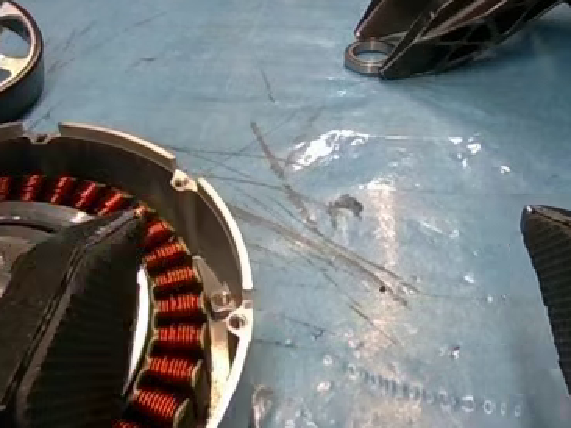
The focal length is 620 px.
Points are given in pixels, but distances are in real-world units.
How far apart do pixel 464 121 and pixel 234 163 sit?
0.243 ft

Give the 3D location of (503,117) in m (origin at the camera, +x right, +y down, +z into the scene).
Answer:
(0.069, -0.031, 0.194)

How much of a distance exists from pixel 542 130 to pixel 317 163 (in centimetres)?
7.2

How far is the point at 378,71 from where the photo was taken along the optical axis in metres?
0.213

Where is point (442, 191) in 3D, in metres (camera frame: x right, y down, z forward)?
(0.044, -0.006, 0.171)

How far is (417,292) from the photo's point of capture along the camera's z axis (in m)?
0.146

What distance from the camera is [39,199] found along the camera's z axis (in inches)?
5.28

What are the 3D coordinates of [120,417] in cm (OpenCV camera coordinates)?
(-2.5, 3.1, 9.5)

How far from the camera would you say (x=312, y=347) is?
13.6 centimetres

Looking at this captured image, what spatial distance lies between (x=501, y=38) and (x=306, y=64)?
0.068 metres

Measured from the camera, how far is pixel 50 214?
0.128m

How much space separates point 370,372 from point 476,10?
0.112m

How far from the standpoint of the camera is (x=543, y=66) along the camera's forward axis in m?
0.214

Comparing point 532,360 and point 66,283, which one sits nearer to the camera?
point 66,283

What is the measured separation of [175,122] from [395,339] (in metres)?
0.105

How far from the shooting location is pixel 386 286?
148 millimetres

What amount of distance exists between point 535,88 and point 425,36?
0.143 feet

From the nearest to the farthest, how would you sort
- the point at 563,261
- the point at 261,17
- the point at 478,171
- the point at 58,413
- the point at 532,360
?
the point at 58,413, the point at 563,261, the point at 532,360, the point at 478,171, the point at 261,17

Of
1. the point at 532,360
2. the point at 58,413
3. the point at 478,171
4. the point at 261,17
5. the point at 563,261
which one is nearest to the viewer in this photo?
the point at 58,413

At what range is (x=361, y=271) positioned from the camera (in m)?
0.152

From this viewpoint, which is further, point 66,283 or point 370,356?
point 370,356

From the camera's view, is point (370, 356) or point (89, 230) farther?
point (370, 356)

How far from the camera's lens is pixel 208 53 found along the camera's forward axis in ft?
0.766
